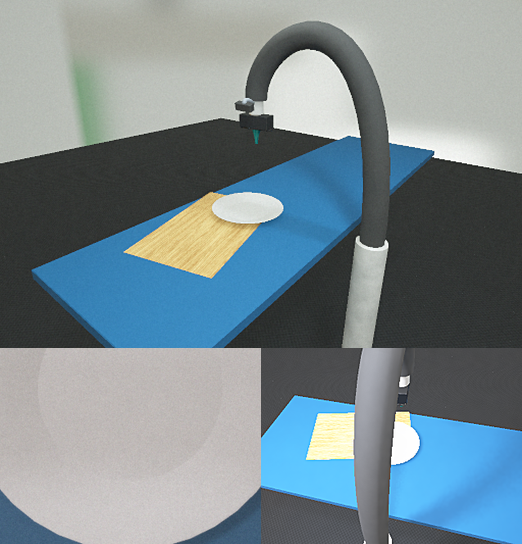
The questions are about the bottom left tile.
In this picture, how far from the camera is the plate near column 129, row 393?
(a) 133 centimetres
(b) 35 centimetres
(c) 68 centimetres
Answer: b
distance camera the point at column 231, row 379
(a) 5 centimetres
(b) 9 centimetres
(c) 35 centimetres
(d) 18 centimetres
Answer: c
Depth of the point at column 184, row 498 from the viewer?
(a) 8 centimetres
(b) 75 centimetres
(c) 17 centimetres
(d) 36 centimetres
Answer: d
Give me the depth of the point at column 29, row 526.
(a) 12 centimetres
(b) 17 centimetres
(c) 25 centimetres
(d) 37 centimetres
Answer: d
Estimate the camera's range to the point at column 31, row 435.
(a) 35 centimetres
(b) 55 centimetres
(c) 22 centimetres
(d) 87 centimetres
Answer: a
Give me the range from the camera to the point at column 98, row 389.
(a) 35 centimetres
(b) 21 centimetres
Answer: a
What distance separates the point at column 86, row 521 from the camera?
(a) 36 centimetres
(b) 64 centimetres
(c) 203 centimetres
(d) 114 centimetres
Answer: a
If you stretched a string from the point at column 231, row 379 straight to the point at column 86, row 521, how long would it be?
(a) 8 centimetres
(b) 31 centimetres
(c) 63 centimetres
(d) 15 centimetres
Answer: d
